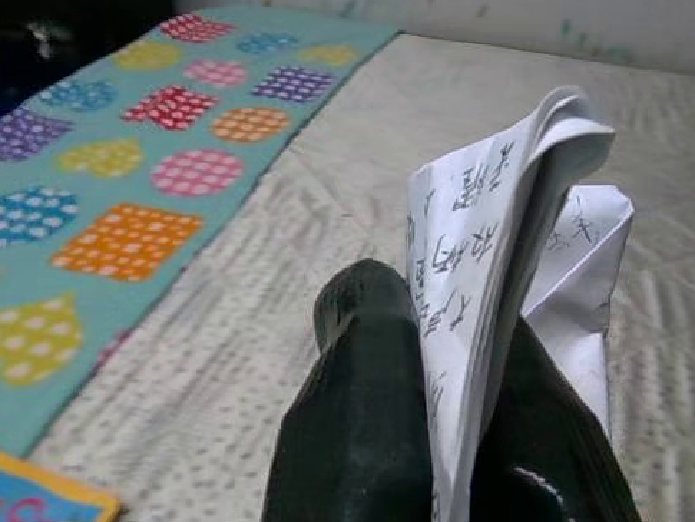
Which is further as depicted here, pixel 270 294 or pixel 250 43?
pixel 250 43

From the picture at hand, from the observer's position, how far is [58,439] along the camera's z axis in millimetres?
496

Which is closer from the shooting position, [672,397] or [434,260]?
[434,260]

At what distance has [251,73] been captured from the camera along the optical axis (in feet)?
3.642

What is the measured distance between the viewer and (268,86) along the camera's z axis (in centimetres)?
106.8

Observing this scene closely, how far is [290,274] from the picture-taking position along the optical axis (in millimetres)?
662

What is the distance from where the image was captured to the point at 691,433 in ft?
1.614

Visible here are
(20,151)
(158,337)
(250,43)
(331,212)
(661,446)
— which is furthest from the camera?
(250,43)

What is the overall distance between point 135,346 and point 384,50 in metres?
0.893

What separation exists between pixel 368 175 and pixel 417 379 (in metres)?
0.785

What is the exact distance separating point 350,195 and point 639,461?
0.476 metres

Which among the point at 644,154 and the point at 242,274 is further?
the point at 644,154

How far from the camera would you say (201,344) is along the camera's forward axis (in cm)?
57.8

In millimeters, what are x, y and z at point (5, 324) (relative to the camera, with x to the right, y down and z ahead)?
(-345, 64, 603)

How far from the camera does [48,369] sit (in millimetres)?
554

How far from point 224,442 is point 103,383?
13.7 cm

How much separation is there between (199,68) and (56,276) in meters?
0.602

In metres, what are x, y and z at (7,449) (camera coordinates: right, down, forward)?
(-0.275, 0.153, 0.484)

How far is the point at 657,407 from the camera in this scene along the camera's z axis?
0.513 meters

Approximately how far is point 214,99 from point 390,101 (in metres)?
0.308

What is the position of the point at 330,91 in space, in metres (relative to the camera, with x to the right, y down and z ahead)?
(-0.030, -0.307, 1.061)

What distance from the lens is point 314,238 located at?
0.718 meters

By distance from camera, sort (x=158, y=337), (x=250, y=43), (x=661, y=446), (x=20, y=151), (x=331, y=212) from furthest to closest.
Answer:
1. (x=250, y=43)
2. (x=20, y=151)
3. (x=331, y=212)
4. (x=158, y=337)
5. (x=661, y=446)
